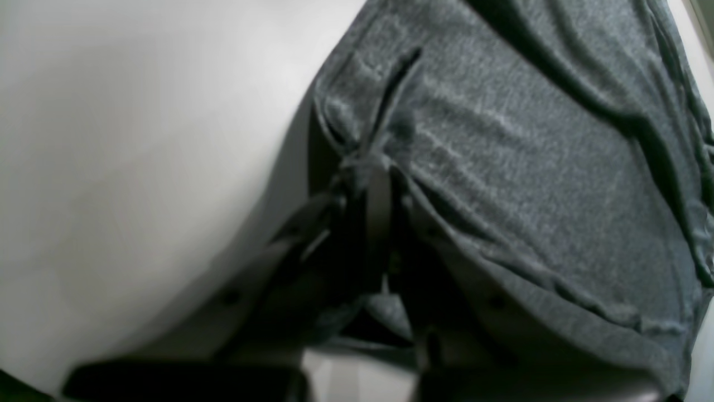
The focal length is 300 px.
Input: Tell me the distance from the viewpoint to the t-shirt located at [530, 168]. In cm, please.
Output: 21.5cm
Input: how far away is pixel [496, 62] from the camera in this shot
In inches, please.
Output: 8.2in
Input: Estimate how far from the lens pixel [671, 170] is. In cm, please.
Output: 32.9cm
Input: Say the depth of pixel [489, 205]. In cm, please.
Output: 18.8cm
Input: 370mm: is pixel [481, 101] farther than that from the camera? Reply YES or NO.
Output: NO
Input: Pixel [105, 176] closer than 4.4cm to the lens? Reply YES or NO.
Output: NO
